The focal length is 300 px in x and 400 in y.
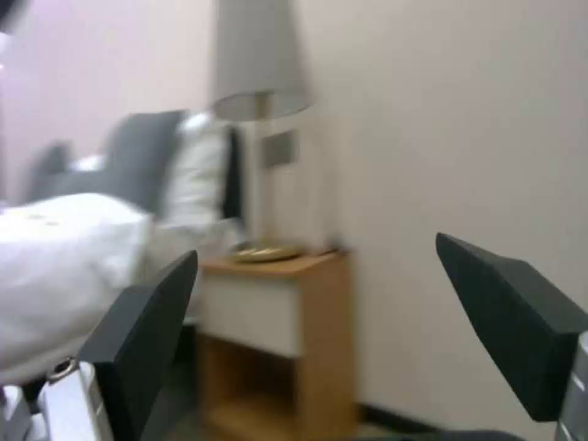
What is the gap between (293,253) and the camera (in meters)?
0.875

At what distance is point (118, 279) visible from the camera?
0.700 m

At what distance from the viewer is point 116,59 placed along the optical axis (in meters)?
1.776

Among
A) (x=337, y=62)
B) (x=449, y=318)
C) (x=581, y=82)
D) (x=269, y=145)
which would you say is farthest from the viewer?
(x=269, y=145)

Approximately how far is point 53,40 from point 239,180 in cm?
205.0

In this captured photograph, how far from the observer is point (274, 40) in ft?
2.658

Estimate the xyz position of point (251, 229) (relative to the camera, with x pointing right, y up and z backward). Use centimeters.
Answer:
(-17.6, -3.8, -125.8)

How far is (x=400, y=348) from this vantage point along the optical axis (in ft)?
3.036

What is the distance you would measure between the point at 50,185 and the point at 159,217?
80.2 cm

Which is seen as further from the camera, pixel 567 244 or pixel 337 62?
pixel 337 62

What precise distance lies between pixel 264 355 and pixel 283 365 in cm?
7.7

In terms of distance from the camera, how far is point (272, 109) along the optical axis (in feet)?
3.102

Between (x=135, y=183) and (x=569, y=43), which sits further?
(x=135, y=183)

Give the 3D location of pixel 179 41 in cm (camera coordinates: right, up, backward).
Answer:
(-55.3, 63.8, -144.9)

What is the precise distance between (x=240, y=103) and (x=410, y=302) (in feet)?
2.270

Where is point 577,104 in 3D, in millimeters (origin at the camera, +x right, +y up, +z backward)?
(635, 189, -667)

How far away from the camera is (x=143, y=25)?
1.599 meters

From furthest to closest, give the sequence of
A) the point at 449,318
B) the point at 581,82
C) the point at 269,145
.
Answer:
the point at 269,145 > the point at 449,318 > the point at 581,82

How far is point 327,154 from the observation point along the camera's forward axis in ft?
3.429

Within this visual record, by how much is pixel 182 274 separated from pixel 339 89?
0.970 metres

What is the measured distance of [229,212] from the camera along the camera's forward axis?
1224 millimetres

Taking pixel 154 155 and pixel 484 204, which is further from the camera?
pixel 154 155

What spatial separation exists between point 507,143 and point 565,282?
27.5cm
